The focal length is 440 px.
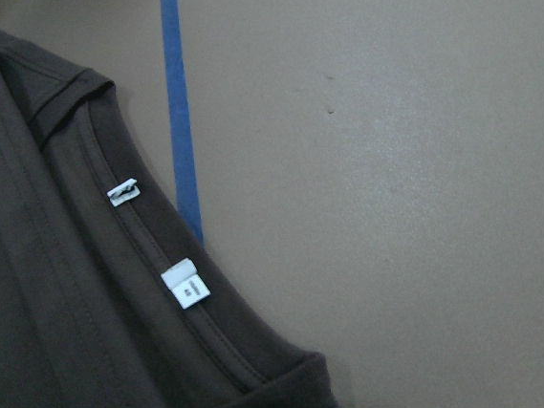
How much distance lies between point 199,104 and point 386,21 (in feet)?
0.367

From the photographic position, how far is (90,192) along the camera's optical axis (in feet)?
0.680

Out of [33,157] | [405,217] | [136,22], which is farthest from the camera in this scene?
[136,22]

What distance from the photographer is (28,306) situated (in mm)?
182

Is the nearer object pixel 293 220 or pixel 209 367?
pixel 209 367

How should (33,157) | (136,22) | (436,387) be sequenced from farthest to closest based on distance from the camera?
1. (136,22)
2. (33,157)
3. (436,387)

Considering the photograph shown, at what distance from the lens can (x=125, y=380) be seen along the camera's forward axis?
0.537ft

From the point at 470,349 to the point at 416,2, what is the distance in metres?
0.184

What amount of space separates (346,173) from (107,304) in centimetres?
11.7

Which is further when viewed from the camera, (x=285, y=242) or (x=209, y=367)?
(x=285, y=242)

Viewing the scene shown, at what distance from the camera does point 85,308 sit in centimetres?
17.8

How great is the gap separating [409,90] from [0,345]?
0.702 feet

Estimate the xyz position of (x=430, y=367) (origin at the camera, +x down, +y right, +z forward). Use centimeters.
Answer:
(6.1, 5.9, 16.4)

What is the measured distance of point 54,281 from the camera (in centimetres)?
18.4

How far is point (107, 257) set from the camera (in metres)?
0.192

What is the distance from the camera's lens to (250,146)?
214 millimetres

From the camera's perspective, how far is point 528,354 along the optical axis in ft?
0.535

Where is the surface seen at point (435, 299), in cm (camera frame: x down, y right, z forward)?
(3.8, 6.5, 17.5)

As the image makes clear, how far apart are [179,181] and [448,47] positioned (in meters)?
0.154

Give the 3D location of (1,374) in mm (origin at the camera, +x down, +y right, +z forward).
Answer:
(66, -105, 172)

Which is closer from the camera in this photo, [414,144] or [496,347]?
[496,347]

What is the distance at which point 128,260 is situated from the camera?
190 millimetres

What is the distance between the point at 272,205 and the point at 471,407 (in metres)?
0.110
